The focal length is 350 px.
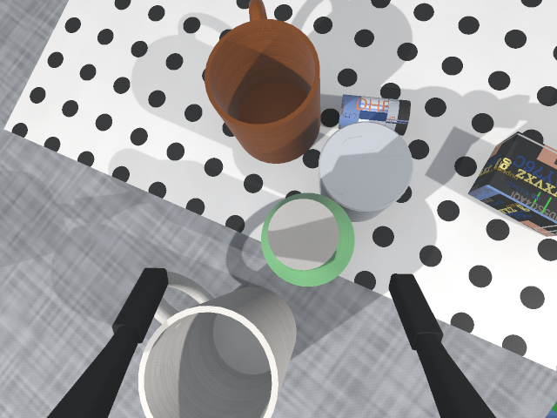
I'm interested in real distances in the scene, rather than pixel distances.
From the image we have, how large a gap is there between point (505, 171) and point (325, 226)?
0.16 metres

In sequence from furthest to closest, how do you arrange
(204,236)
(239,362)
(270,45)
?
1. (204,236)
2. (239,362)
3. (270,45)

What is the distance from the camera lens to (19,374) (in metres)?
0.29

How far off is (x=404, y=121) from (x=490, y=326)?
0.16 metres

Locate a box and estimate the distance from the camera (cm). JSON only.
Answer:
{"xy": [521, 183], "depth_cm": 23.3}

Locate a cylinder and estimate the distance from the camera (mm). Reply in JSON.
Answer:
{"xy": [365, 169], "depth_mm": 214}

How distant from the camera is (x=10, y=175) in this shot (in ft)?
1.05

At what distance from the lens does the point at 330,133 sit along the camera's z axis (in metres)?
0.29

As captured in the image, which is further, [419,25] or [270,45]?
[419,25]

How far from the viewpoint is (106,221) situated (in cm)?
30.1

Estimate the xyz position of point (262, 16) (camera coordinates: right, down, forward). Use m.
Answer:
(-0.011, -0.127, 0.232)

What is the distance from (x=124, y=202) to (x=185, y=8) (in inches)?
7.23

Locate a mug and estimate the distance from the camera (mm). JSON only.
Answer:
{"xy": [217, 354], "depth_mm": 267}

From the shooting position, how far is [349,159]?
0.22m

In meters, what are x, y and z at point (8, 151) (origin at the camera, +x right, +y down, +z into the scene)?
(-0.248, -0.052, 0.323)

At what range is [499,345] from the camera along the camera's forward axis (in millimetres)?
250

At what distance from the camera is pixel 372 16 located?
29.6 centimetres

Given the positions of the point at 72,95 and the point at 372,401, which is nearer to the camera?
the point at 372,401

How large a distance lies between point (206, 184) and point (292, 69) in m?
0.11

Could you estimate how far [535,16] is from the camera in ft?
0.92

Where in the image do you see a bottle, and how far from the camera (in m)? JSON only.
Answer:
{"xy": [307, 239], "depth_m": 0.147}

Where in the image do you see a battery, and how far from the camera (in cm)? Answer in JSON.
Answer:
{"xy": [375, 111], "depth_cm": 25.8}
